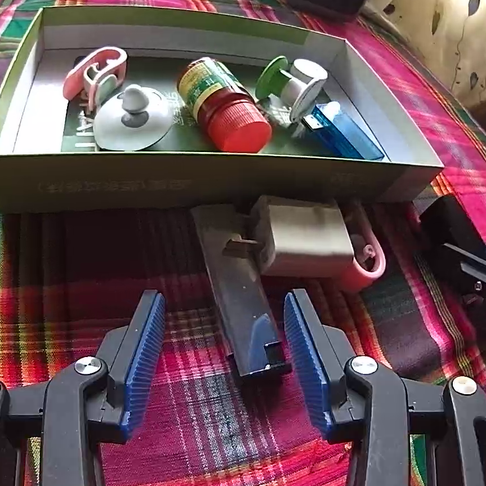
### Compute the depth of the dark flat bar at (240, 306) in camera coordinates.
0.128 metres, roughly.

### Compute the depth of the blue USB stick at (347, 134) in camera coordinates.
0.202 metres, roughly.

### Compute the depth of the grey knobbed lid at (130, 117) in camera coordinates.
0.155 metres, roughly.

### Compute the depth of the pink clip at (94, 75) in camera coordinates.
0.179 metres, roughly.

### Compute the depth of the white charger block at (302, 244) in camera coordinates.
0.138 metres, roughly.

### Compute the depth of the green-and-white spool at (291, 80) in camera coordinates.
0.203 metres, roughly.

### Edge to edge, how wide is the dark flat bar at (240, 306)?
About 0.020 metres.

### Estimate the true distance between the green-and-white spool at (291, 80) and the open green cardboard box at (167, 179).
Straight line: 0.115 metres.

